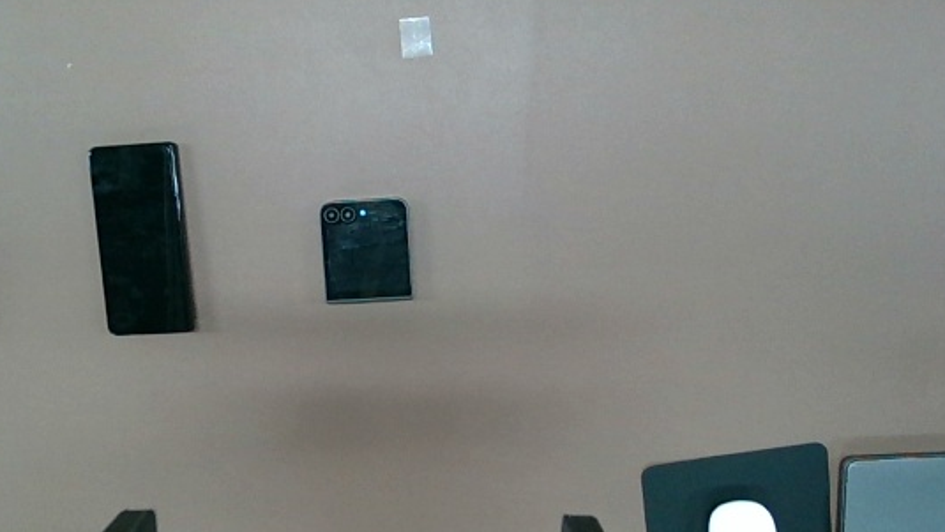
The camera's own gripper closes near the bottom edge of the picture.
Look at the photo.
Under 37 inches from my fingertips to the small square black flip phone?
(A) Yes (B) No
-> (A) Yes
